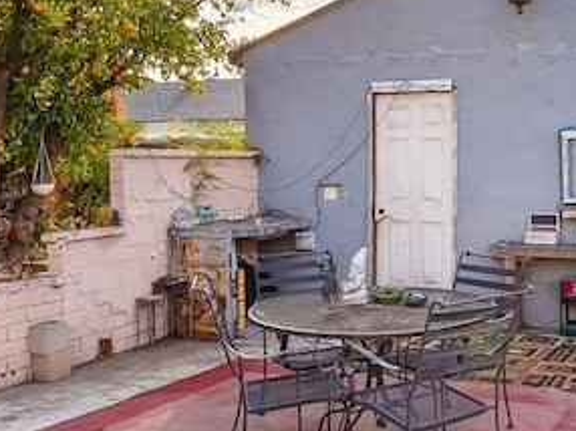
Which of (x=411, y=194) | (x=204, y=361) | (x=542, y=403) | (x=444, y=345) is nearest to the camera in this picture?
(x=444, y=345)

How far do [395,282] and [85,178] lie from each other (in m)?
3.56

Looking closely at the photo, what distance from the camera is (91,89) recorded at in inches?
297

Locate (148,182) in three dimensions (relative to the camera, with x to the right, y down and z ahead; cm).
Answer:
(-124, -30, 709)

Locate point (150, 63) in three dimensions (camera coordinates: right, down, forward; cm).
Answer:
(-130, -147, 756)

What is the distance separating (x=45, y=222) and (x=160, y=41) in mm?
2410

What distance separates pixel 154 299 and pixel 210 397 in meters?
2.02

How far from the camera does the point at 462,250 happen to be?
7584mm

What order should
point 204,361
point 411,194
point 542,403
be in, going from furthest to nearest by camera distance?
point 411,194
point 204,361
point 542,403

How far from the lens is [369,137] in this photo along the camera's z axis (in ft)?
26.4

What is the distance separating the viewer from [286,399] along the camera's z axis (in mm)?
3852

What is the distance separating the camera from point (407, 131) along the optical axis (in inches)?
311

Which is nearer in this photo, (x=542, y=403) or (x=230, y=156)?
(x=542, y=403)

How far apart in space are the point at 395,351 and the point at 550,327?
11.5ft

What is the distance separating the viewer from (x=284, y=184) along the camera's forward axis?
8.58 metres

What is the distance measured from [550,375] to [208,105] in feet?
81.5

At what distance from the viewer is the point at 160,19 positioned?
7.26 m

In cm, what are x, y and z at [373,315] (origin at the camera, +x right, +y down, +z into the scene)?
(49, 56, 424)

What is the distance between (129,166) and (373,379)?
313 centimetres

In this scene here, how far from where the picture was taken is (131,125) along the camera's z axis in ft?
30.4

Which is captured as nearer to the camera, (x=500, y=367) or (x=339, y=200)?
(x=500, y=367)

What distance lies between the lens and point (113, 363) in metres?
6.46

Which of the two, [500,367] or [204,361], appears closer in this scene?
[500,367]
